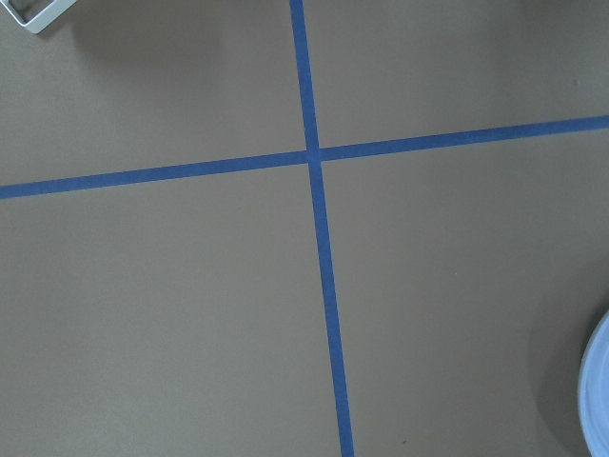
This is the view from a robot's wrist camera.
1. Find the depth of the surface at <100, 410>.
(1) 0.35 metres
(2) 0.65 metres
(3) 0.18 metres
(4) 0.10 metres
1
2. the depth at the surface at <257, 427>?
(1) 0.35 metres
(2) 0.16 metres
1
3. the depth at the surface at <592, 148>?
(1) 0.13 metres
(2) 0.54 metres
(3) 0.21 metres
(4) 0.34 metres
4
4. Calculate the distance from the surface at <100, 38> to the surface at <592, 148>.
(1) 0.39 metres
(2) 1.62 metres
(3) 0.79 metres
1
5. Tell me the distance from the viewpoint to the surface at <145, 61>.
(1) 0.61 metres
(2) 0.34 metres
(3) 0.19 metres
2
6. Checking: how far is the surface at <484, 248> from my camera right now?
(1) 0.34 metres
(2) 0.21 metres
1
